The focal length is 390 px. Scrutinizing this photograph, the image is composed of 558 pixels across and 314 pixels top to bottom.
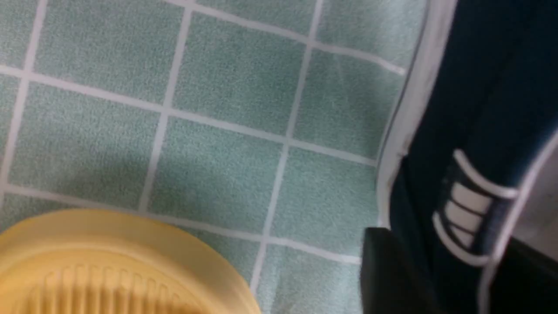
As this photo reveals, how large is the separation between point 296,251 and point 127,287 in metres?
0.064

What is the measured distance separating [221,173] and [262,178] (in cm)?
1.6

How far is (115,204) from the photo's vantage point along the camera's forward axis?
0.145 m

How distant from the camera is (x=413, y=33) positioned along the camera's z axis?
0.161 m

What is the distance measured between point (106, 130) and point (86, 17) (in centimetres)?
4.0

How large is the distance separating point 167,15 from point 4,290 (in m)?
0.104

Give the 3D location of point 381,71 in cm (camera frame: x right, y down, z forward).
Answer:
(4.0, -3.7, 15.9)

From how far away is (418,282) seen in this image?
0.292 feet

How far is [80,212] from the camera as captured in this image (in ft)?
0.412

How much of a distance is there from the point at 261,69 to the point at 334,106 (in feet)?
0.105

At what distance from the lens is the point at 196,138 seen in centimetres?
14.9

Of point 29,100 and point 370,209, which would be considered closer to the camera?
point 29,100

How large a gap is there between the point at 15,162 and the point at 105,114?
3.5 cm

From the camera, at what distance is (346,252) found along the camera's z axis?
0.530ft

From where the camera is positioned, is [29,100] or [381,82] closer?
[29,100]

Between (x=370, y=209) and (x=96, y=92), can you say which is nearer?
(x=96, y=92)

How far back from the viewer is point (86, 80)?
5.56 inches

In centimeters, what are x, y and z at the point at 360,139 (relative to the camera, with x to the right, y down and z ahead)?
(3.2, -0.9, 15.9)

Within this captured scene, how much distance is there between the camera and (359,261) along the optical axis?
0.535 feet

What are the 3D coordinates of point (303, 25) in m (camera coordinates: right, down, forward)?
(0.009, -0.053, 0.153)

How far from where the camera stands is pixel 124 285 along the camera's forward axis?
0.409 ft
